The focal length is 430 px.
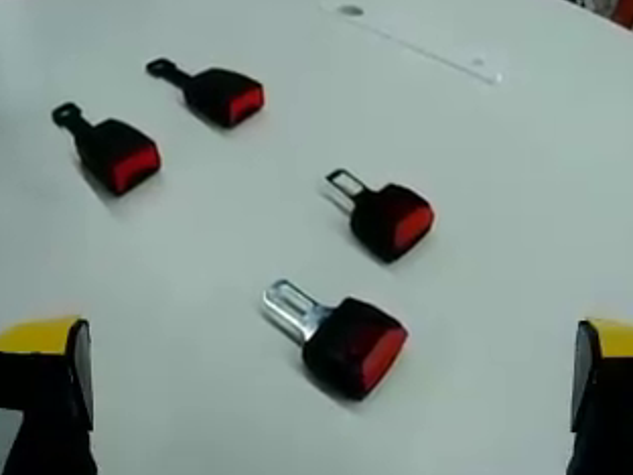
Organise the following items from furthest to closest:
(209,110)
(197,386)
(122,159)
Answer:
(209,110), (122,159), (197,386)

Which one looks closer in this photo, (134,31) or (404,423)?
(404,423)

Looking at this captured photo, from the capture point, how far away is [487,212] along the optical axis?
1.256 ft

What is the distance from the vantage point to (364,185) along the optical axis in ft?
1.261

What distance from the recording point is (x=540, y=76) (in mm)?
609

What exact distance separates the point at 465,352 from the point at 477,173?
0.672 feet

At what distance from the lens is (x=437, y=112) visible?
1.588 feet

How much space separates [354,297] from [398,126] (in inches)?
8.95

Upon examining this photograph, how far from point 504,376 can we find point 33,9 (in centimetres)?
86.2

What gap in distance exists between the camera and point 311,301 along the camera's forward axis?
0.297 meters

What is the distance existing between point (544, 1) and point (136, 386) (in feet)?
4.222

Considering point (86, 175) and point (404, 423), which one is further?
point (86, 175)

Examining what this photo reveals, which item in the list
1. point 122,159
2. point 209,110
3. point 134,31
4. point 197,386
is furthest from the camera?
point 134,31

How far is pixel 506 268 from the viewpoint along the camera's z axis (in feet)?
1.113

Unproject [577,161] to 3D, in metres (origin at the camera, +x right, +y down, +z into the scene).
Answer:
(0.328, -0.079, 0.463)

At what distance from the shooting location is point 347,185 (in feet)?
1.246

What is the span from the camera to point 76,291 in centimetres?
27.3

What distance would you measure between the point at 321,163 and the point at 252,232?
106 mm

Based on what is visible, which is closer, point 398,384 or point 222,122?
point 398,384

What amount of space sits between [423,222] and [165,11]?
21.09 inches

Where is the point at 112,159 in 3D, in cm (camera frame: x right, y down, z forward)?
(-16.5, -5.7, 31.6)

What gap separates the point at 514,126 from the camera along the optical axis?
49.2 cm

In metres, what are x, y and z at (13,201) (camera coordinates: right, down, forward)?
(-0.266, -0.017, 0.311)
